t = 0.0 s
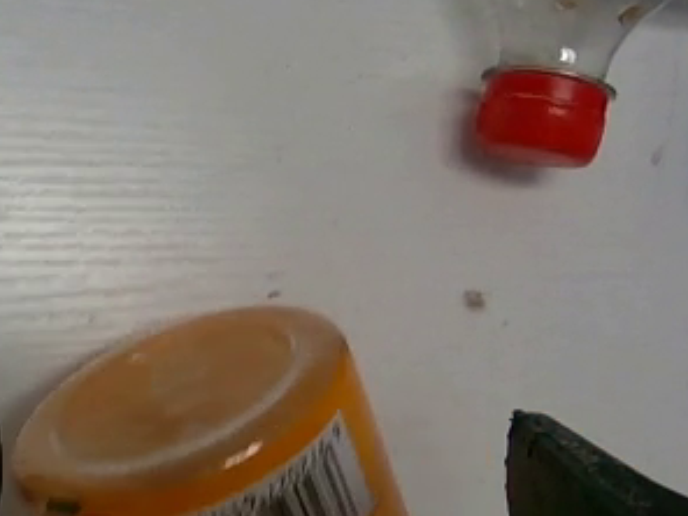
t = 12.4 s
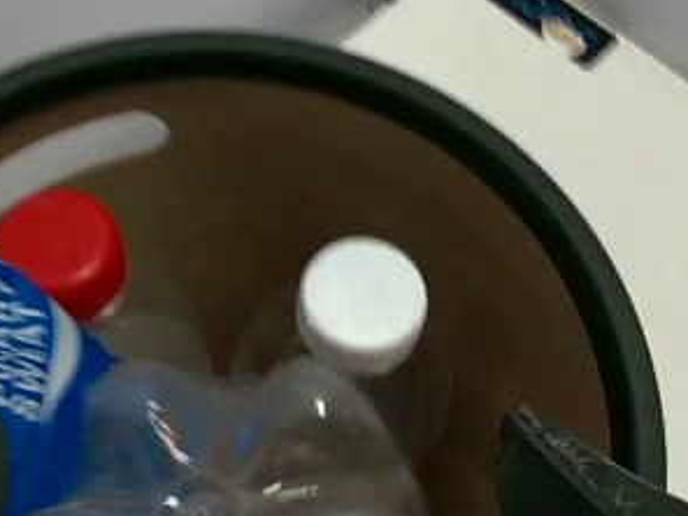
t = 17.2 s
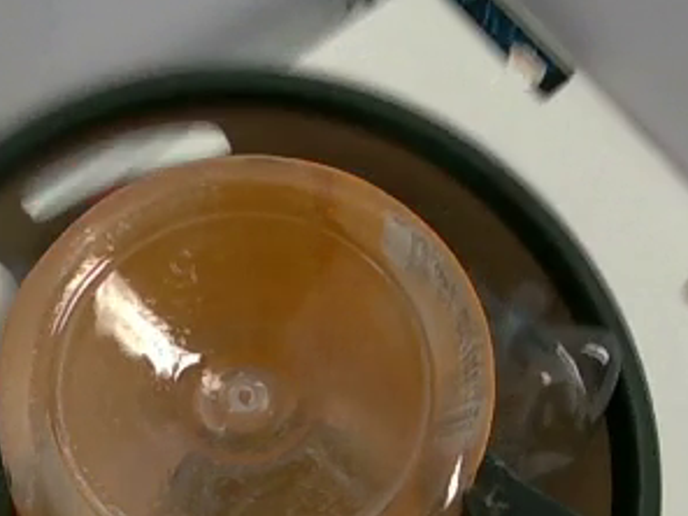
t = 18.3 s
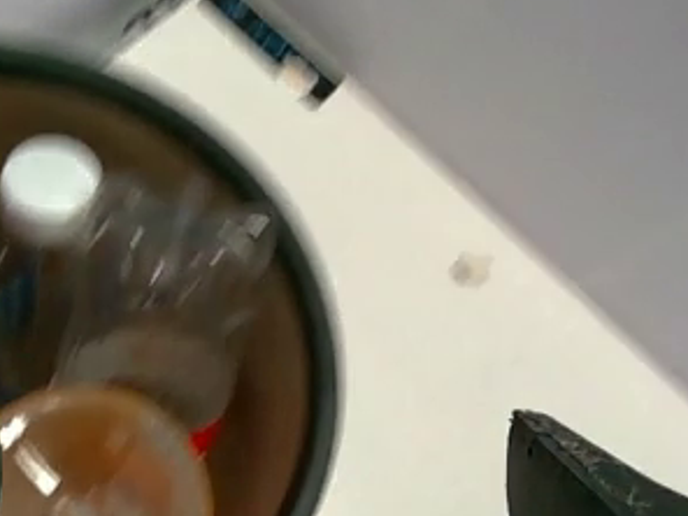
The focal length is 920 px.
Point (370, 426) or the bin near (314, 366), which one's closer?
the bin near (314, 366)
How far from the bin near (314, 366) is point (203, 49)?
373 mm
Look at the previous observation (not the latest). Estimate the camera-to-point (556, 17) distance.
597 mm
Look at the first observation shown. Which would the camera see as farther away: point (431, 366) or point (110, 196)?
point (431, 366)
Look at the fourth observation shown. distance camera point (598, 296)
657 mm
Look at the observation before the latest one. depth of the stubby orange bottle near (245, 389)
115 mm
